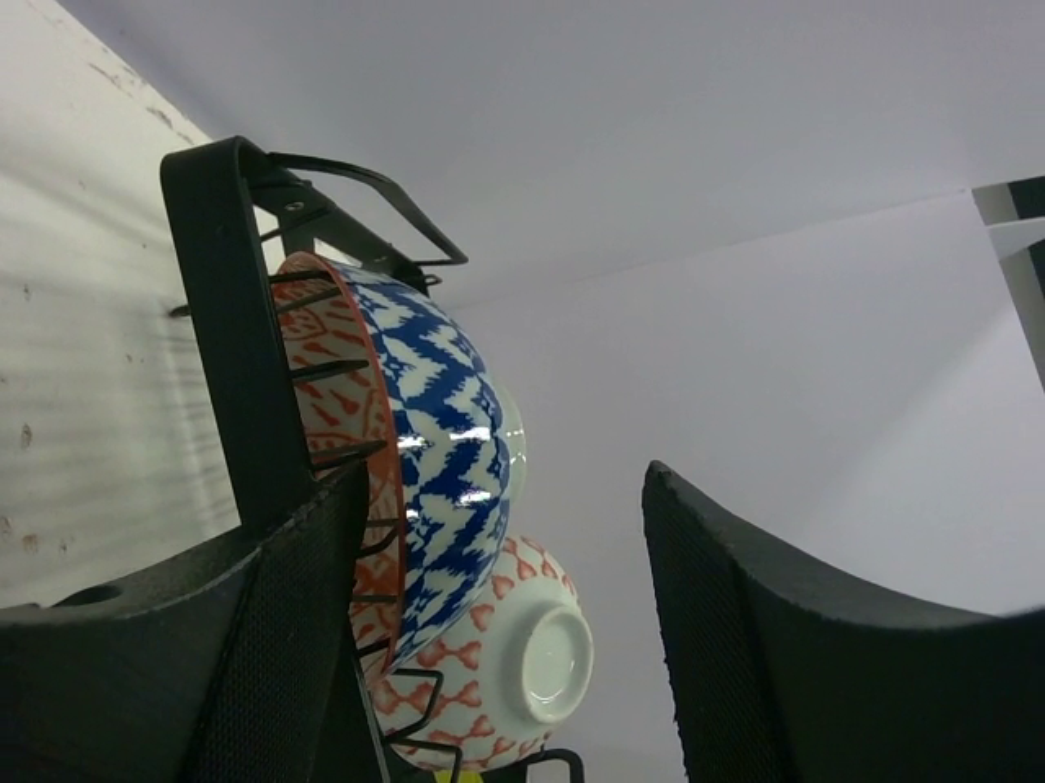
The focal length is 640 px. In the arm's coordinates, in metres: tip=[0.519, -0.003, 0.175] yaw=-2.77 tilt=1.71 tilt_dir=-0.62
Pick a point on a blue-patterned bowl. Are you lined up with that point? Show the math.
Blue-patterned bowl: at (444, 400)
Where the gripper would land if lowered vertically: (483, 504)
Offset right in the picture: about -0.026 m
Offset up in the picture: about 0.002 m
Picture right, in the arm's axes = (cos(yaw), sin(yaw)) = (cos(-2.77), sin(-2.77)) = (-0.932, -0.363)
Picture up, in the arm's axes = (-sin(yaw), cos(yaw)) = (0.363, -0.932)
Move = offset right * picture right + offset up * picture up = -0.026 * (-0.932, -0.363) + 0.002 * (0.363, -0.932) = (0.025, 0.008) m
Target = tip + move = (0.519, -0.003) + (0.025, 0.008) = (0.544, 0.005) m
Distance to move = sqrt(0.025^2 + 0.008^2) = 0.026 m
Lined up (within 0.02 m)? 0.026 >= 0.02, so no
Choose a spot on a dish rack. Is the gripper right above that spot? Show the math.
Dish rack: at (216, 183)
Where the gripper would land if lowered vertically: (483, 504)
Offset right in the picture: about -0.085 m
Offset up in the picture: about 0.012 m
Picture right, in the arm's axes = (cos(yaw), sin(yaw)) = (cos(-2.77), sin(-2.77)) = (-0.932, -0.363)
Picture up, in the arm's axes = (-sin(yaw), cos(yaw)) = (0.363, -0.932)
Move = offset right * picture right + offset up * picture up = -0.085 * (-0.932, -0.363) + 0.012 * (0.363, -0.932) = (0.084, 0.020) m
Target = tip + move = (0.519, -0.003) + (0.084, 0.020) = (0.603, 0.017) m
Distance to move = sqrt(0.084^2 + 0.020^2) = 0.086 m
Lined up (within 0.02 m)? 0.086 >= 0.02, so no
